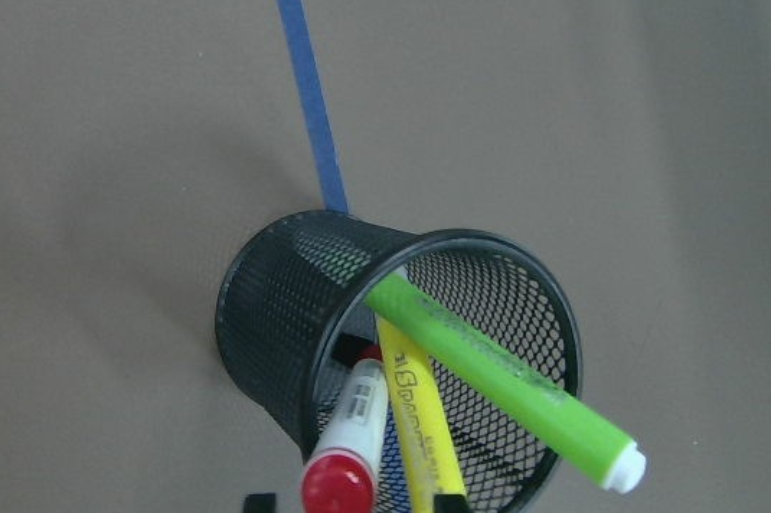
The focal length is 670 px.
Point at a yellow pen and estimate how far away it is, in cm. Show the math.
Location: (427, 445)
Opposite edges: (395, 417), (443, 408)
Size in pixels = sqrt((443 - 395)^2 + (417 - 408)^2) = 49 px
Physical size ≈ 1.5 cm
Depth = focal length * physical size / size in pixels = 670 * 1.5 / 49 = 20.5 cm
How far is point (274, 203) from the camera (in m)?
0.264
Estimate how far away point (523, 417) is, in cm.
18.3
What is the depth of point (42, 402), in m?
0.233
